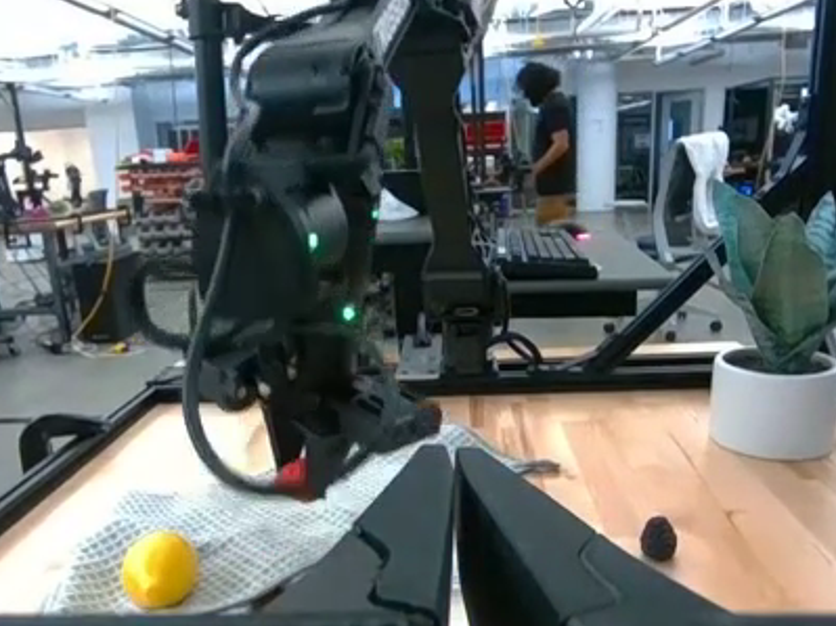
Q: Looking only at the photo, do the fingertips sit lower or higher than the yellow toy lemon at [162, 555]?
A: higher
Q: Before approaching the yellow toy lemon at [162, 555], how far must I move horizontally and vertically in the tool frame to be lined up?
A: 14.7 centimeters left, 19.5 centimeters down
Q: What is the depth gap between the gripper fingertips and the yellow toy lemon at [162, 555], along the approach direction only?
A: roughly 24.3 centimeters
